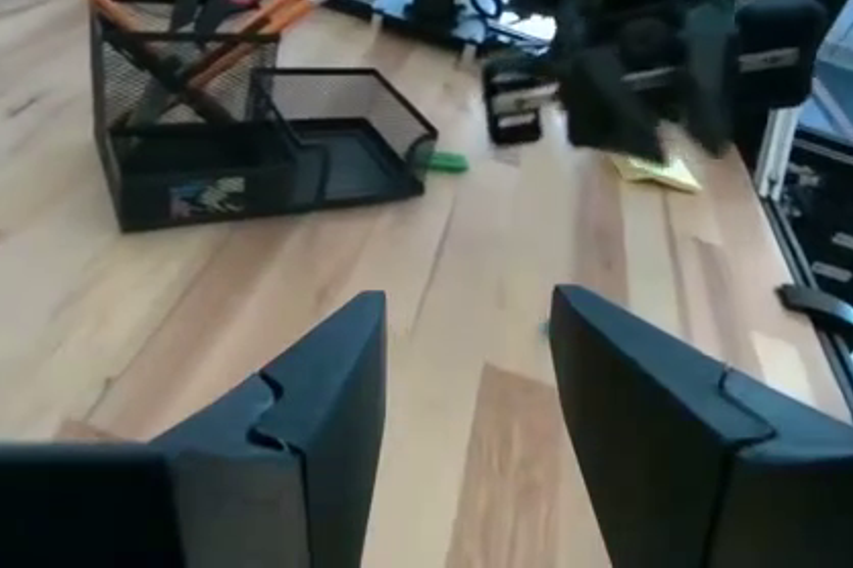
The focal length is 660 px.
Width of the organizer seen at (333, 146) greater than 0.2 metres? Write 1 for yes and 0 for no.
0
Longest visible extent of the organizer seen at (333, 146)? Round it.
0.22 metres
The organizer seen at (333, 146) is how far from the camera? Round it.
0.51 metres
